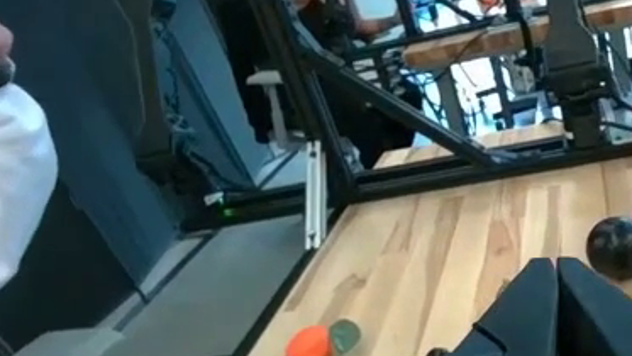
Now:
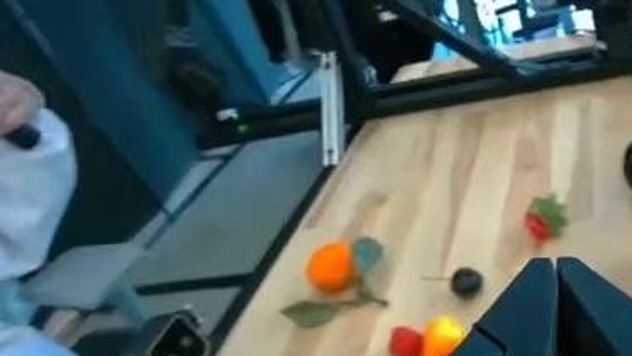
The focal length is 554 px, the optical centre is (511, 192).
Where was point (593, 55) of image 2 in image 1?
[562, 143]
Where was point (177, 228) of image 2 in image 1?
[151, 310]
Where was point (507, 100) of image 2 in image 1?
[482, 186]
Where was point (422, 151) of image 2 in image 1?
[401, 235]
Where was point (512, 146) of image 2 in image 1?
[486, 230]
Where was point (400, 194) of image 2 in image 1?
[379, 277]
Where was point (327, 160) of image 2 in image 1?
[310, 243]
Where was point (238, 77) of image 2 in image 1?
[224, 159]
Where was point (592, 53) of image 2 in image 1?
[561, 142]
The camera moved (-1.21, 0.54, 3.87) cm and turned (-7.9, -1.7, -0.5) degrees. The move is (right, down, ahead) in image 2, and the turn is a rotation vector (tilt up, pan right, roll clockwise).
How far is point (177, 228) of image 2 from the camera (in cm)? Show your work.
In image 1: (151, 310)
Lens distortion: small
With the camera's turn undone = (151, 310) rotated by (7.9, 1.7, 0.5) degrees = (180, 228)
Disparity in x = 180 - 177 = 3 px, too small to triangulate
Depth by eye ≈ 244.0 cm
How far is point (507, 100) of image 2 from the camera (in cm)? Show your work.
In image 1: (482, 186)
Lens distortion: small
With the camera's turn undone = (482, 186) rotated by (7.9, 1.7, 0.5) degrees = (499, 109)
Disparity in y = 109 - 100 = 9 px, too small to triangulate
Depth by eye ≈ 72.9 cm
